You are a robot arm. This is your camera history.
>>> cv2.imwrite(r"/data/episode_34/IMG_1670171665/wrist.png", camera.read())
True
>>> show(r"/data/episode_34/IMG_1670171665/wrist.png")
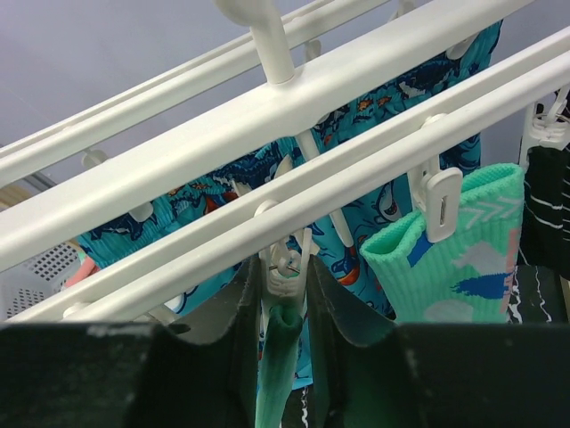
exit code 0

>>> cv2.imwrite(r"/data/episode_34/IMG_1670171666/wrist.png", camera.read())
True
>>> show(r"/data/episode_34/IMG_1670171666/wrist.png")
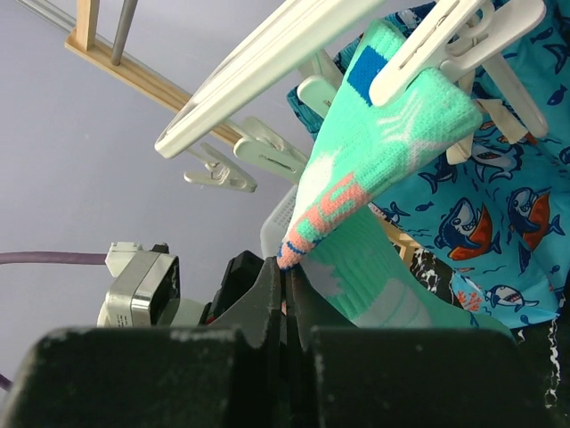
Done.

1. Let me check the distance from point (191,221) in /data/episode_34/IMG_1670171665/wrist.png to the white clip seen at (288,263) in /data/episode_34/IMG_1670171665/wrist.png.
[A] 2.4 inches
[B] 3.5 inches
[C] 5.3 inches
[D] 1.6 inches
C
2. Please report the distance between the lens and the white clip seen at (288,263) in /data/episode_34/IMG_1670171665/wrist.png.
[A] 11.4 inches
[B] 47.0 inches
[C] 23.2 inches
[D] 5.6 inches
D
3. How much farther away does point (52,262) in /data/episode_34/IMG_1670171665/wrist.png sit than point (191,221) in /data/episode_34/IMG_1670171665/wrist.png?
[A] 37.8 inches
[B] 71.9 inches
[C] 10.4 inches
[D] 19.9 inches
D
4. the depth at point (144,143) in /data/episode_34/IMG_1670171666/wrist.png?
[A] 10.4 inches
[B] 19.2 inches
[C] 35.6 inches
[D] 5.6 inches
C
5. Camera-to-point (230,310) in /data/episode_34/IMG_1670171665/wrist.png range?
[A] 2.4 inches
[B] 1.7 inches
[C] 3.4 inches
C
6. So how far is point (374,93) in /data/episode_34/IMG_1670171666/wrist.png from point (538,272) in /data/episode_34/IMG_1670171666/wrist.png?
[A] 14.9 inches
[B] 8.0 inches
A
